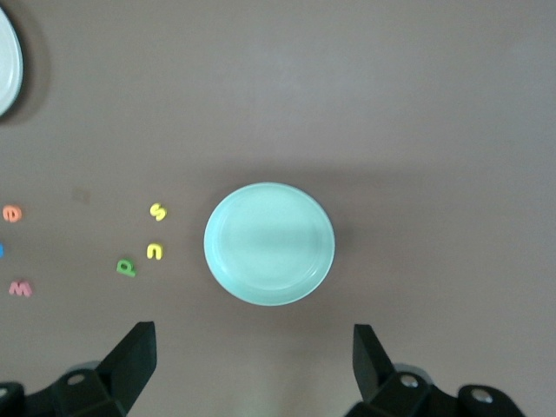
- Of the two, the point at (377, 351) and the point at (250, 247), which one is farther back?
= point at (250, 247)
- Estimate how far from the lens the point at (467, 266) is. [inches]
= 20.7
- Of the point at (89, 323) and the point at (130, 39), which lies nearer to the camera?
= point at (130, 39)
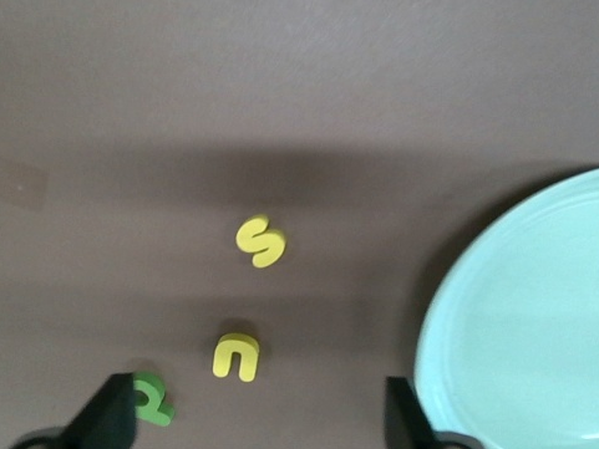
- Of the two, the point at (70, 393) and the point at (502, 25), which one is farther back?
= point at (70, 393)
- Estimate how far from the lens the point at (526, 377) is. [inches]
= 10.1
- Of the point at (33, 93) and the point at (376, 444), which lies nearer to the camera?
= point at (33, 93)
